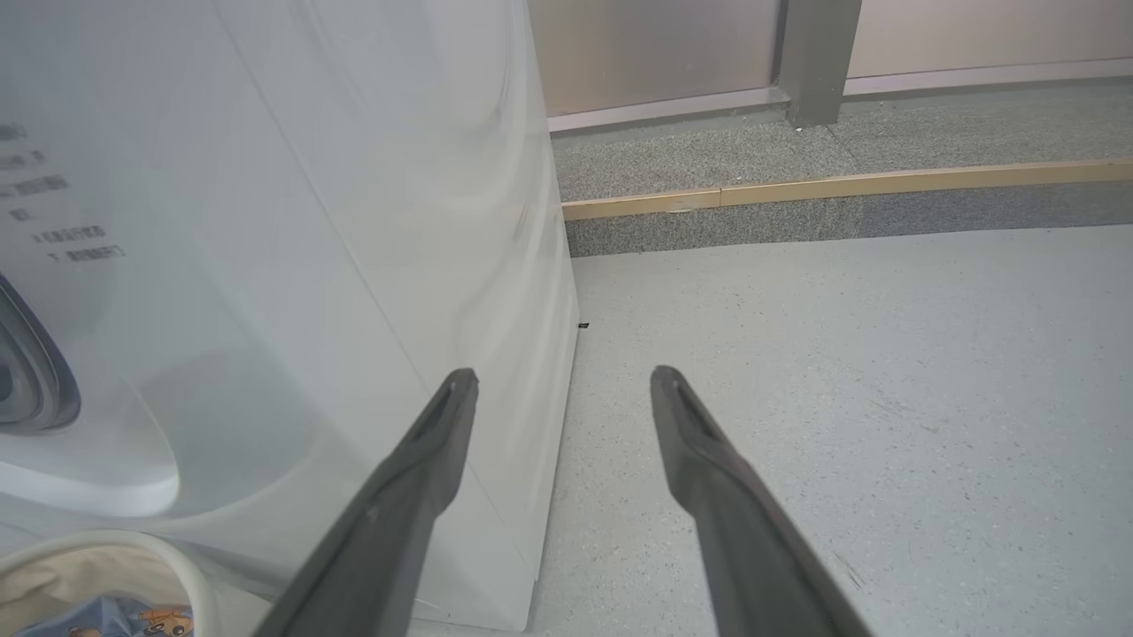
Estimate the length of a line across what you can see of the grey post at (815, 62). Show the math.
Physical size ≈ 12.9 cm
Endpoints: (781, 59), (848, 65)
Apparent size = sqrt((848 - 781)^2 + (65 - 59)^2) = 67 px
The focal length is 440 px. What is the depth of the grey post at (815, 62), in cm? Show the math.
Distance = focal length * physical size / apparent size = 440 * 12.9 / 67 = 84.7 cm
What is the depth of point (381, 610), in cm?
5.8
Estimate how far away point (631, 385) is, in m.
0.61
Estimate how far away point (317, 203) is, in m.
0.16
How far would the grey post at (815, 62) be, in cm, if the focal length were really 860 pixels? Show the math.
Distance = focal length * physical size / apparent size = 860 * 12.9 / 67 = 165.6 cm
